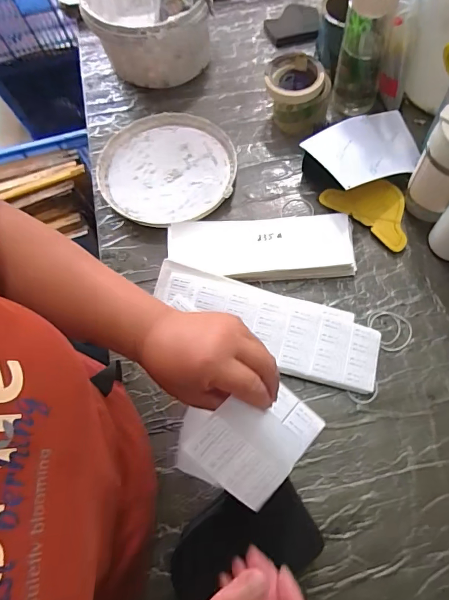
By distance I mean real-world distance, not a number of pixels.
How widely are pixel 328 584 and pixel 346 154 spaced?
0.539m

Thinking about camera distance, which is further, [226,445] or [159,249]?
[159,249]

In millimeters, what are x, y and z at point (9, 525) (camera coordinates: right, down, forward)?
(-106, 115, 215)

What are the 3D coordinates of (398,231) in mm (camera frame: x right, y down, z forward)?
(265, -103, 545)

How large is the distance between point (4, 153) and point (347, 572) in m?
1.021

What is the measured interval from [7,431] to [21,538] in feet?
0.182

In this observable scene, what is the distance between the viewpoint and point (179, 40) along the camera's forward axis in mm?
634

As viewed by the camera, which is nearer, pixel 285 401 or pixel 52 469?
pixel 52 469

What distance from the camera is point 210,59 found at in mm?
719

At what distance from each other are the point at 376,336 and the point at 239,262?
0.700 feet

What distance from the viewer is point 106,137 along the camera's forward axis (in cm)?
67.3

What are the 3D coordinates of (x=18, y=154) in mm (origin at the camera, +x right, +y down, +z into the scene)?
(-451, -331, 942)

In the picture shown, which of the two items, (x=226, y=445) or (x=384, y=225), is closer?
(x=226, y=445)

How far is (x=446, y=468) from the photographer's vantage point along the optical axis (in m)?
0.433

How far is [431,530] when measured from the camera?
411 mm

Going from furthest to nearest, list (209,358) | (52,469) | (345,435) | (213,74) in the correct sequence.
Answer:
(213,74), (345,435), (209,358), (52,469)

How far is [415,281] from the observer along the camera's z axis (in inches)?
20.55

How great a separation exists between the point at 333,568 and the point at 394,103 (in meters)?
0.670

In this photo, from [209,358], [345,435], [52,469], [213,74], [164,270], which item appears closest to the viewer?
[52,469]

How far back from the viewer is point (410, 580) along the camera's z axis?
0.399 metres

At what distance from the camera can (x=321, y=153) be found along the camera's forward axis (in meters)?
0.552

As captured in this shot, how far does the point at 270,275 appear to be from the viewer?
0.543 m
